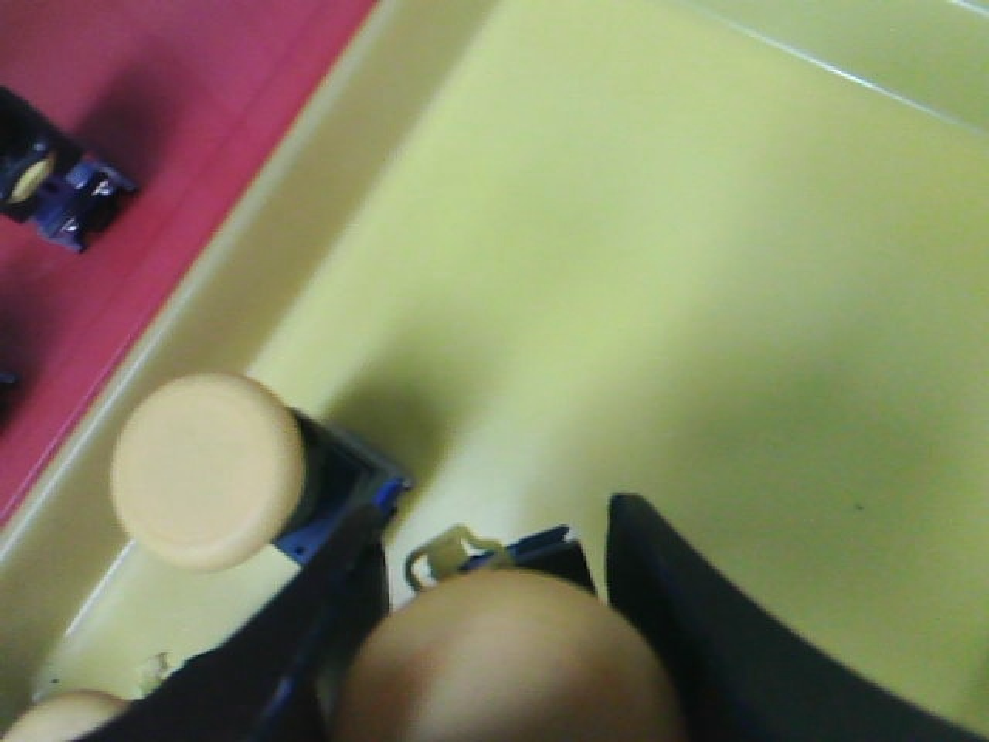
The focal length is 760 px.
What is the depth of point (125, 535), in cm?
22.9
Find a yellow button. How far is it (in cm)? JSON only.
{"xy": [207, 470], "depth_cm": 14.6}
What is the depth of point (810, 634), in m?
0.187
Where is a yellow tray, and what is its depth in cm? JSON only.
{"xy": [581, 251], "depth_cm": 22.3}
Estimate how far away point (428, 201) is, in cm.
23.7
